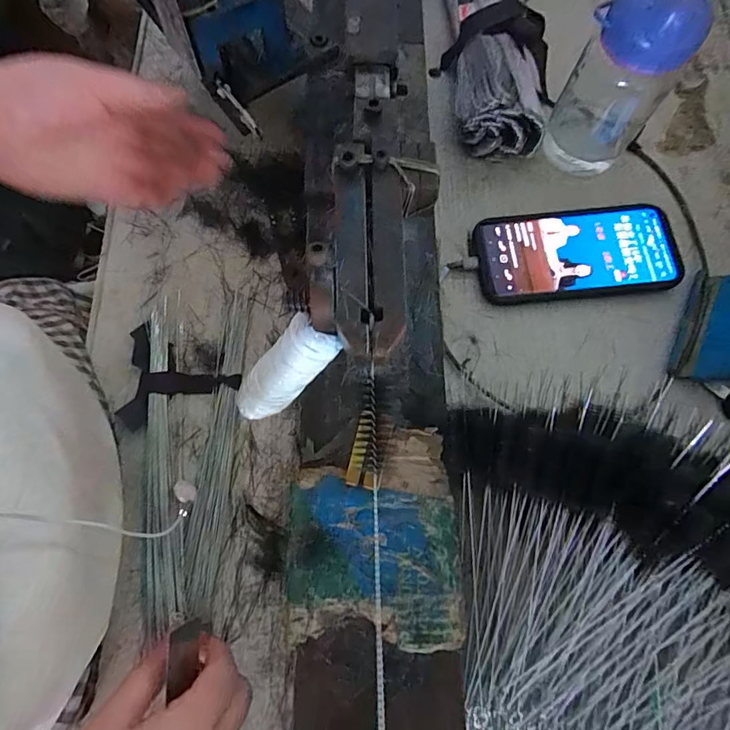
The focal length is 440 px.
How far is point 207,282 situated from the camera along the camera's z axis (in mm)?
378

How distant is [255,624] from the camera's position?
0.307 m

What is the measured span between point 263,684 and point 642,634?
241 mm

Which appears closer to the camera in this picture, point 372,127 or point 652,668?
point 372,127

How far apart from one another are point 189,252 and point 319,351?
0.225m

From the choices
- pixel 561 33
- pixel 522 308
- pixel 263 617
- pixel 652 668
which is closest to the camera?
pixel 652 668

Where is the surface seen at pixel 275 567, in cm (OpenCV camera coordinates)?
(-6.4, 14.5, 31.6)

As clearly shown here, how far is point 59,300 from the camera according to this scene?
0.405m

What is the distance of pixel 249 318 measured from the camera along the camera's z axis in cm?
36.9

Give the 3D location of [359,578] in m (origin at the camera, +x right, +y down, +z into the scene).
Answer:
(-0.003, 0.132, 0.273)

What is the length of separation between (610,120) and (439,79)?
165 millimetres

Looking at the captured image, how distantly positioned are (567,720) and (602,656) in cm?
4.8

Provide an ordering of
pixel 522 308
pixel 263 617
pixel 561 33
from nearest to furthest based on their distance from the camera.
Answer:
pixel 263 617
pixel 522 308
pixel 561 33

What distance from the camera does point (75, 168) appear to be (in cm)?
28.5

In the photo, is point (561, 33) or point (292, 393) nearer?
point (292, 393)

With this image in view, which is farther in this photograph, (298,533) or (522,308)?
(522,308)

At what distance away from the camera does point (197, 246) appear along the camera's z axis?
0.387m

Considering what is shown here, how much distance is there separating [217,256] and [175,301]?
2.11 inches

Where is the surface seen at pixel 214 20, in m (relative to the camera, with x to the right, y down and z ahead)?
(-0.101, -0.231, 0.296)

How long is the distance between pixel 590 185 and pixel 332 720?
44.7 cm

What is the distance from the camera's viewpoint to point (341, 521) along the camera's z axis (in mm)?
281

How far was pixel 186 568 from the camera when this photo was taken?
0.314m

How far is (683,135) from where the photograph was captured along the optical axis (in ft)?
1.333
